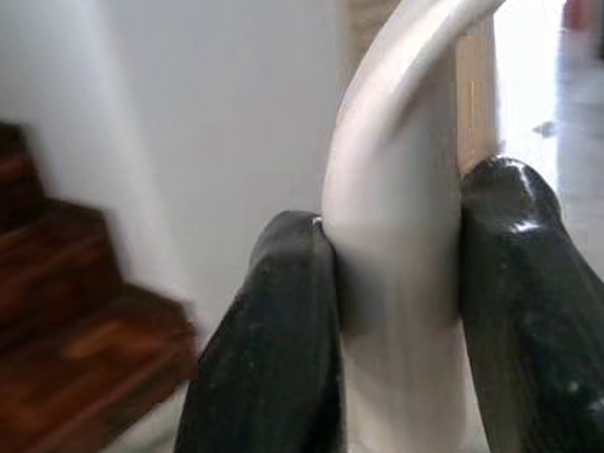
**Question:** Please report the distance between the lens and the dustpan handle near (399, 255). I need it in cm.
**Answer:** 8.0 cm from the camera.

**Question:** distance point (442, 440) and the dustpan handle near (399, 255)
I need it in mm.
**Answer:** approx 45 mm

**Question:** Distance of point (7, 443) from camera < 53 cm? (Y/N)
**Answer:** N

